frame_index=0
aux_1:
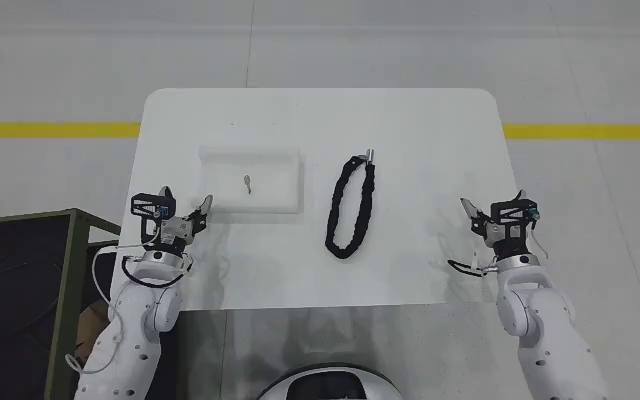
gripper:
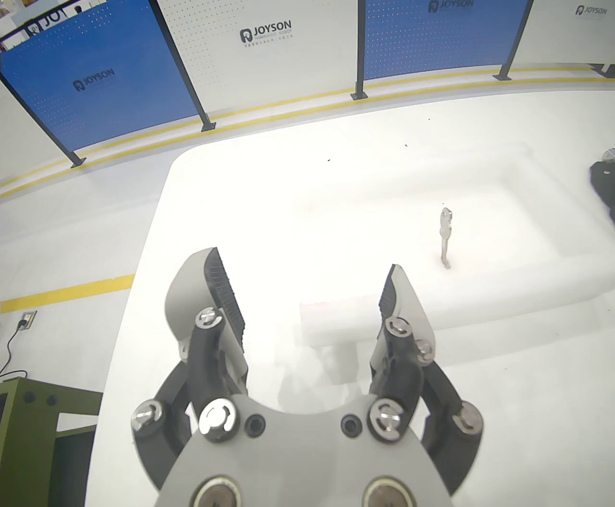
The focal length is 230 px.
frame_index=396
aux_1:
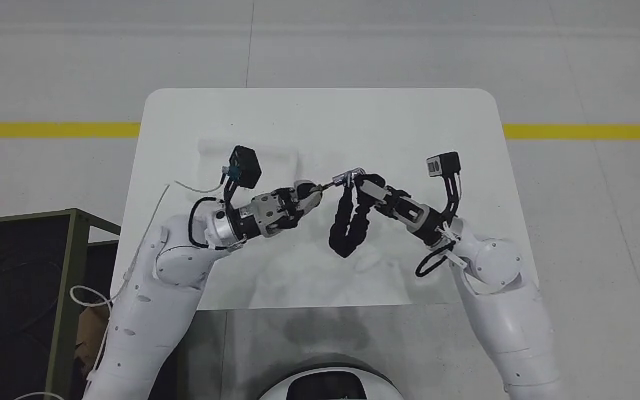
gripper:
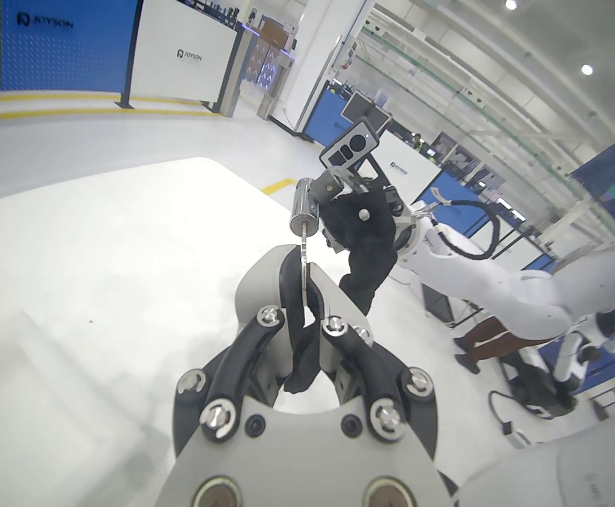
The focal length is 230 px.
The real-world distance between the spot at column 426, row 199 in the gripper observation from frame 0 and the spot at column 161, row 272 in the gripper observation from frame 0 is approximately 0.289 meters.
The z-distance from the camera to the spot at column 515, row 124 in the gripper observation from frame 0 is 0.322 meters.
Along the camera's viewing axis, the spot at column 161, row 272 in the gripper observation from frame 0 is 0.238 meters out.
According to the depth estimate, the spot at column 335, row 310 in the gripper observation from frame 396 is 0.099 meters from the camera.
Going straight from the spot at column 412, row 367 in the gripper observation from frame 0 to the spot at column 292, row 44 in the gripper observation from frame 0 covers 2.521 meters.
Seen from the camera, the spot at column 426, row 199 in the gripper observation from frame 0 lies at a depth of 0.237 meters.
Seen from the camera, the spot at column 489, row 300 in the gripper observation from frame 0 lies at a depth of 0.160 meters.
